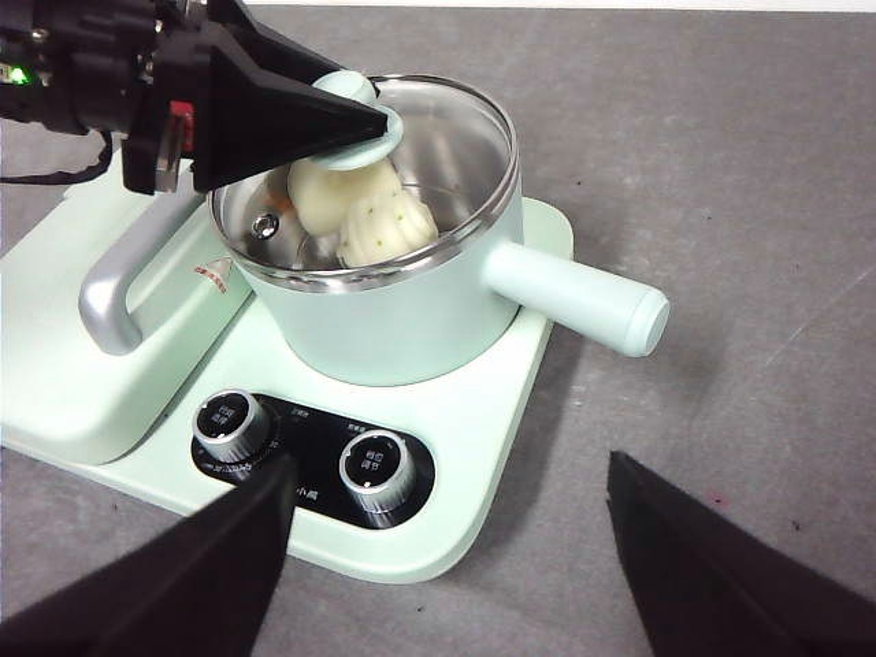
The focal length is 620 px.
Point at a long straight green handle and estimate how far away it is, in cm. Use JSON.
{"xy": [575, 296], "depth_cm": 27.8}
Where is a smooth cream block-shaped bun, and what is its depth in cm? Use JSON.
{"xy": [330, 190], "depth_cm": 34.7}
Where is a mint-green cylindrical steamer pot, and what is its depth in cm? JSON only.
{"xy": [397, 296], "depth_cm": 28.3}
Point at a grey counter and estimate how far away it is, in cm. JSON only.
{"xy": [768, 164], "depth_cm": 48.4}
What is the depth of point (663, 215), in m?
0.47
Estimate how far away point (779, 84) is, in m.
0.55
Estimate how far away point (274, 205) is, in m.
0.35
